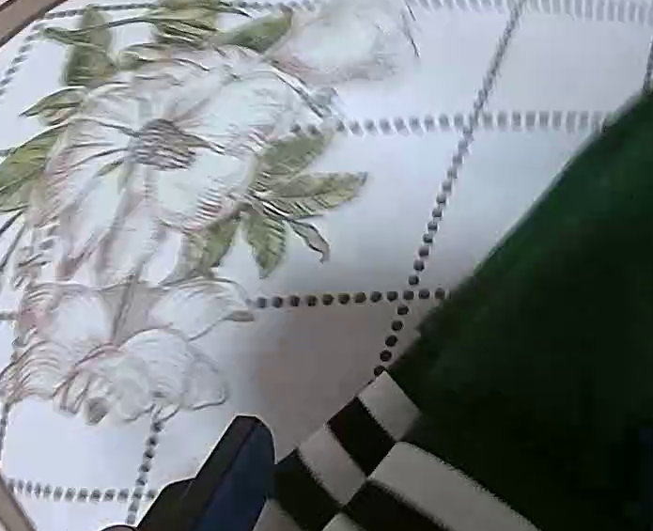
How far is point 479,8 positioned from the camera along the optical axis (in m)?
0.185

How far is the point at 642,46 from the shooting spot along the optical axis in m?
0.176

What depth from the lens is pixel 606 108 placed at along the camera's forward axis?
0.173 meters

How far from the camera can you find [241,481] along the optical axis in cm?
9.6

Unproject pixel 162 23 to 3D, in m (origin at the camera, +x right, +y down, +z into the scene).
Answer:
(-0.063, -0.086, 0.191)

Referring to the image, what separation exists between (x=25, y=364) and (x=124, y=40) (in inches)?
4.57

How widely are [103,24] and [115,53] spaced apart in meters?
0.017

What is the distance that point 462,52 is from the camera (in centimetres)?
18.2

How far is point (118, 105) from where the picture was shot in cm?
18.4

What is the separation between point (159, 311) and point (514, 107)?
129 mm

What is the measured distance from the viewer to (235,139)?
0.588 ft

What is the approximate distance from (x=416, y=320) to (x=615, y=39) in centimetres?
12.5

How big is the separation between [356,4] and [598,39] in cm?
8.8

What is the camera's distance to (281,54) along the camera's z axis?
7.30 inches

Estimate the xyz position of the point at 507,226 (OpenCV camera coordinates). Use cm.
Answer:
(5.5, -1.2, 16.9)

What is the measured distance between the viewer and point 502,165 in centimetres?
17.3

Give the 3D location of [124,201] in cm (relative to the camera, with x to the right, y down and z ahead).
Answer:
(-6.5, -2.0, 17.6)

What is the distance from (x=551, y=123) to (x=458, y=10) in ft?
0.175
